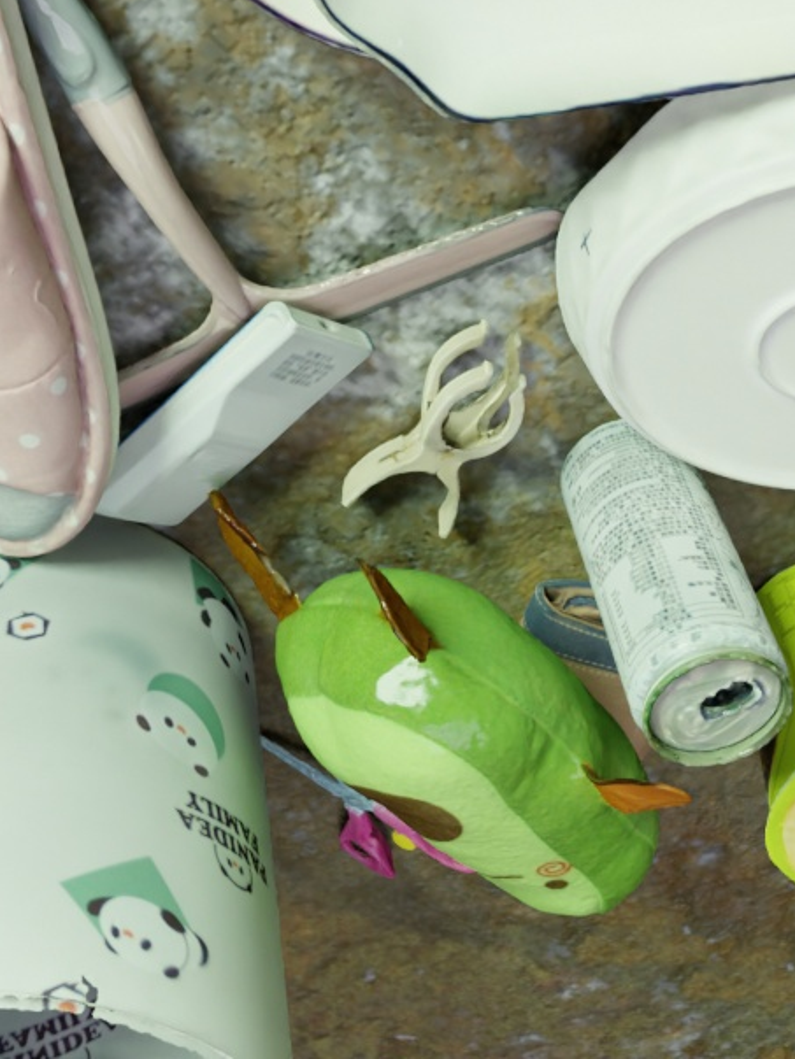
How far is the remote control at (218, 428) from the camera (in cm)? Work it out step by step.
Edges: (108, 516), (329, 319)
True size across the line of sight ≈ 11.5 cm
Apparent size = √((329 − 108)² + (516 − 319)²) = 296 px
Focal length ≈ 1610 px
Distance = focal length × true size ÷ apparent size = 1610 × 11.5 ÷ 296 = 62.6 cm
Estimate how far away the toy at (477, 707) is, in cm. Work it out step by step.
Edges: (209, 498), (648, 872)
True size across the line of sight ≈ 22.8 cm
Apparent size = √((648 − 209)² + (872 − 498)²) = 577 px
Distance = focal length × true size ÷ apparent size = 1610 × 22.8 ÷ 577 = 63.6 cm
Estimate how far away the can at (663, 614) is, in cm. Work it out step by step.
Edges: (597, 427), (739, 759)
True size across the line of sight ≈ 14.0 cm
Apparent size = √((739 − 597)² + (759 − 427)²) = 361 px
Distance = focal length × true size ÷ apparent size = 1610 × 14.0 ÷ 361 = 62.4 cm
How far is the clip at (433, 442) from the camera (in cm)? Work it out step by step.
Edges: (470, 325), (351, 504)
True size across the line of sight ≈ 8.6 cm
Apparent size = √((470 − 351)² + (504 − 325)²) = 215 px
Distance = focal length × true size ÷ apparent size = 1610 × 8.6 ÷ 215 = 64.4 cm
